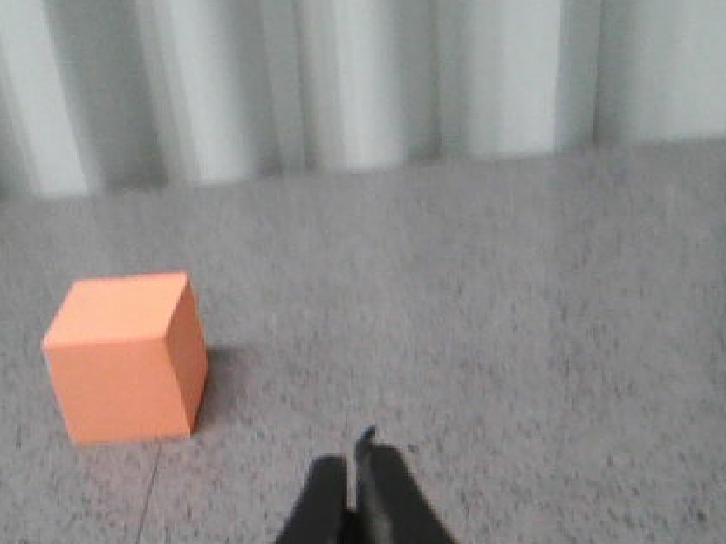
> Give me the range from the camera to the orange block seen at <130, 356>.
40.5 centimetres.
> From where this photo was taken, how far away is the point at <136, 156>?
72.7 centimetres.
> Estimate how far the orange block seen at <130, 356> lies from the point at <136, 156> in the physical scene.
35.9 centimetres.
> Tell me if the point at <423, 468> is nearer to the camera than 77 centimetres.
Yes.
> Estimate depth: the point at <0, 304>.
56.3 centimetres.
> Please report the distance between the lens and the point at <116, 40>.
68.0 centimetres.
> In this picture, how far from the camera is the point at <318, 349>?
48.8 centimetres.
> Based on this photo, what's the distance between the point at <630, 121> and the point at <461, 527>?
49.7 centimetres.
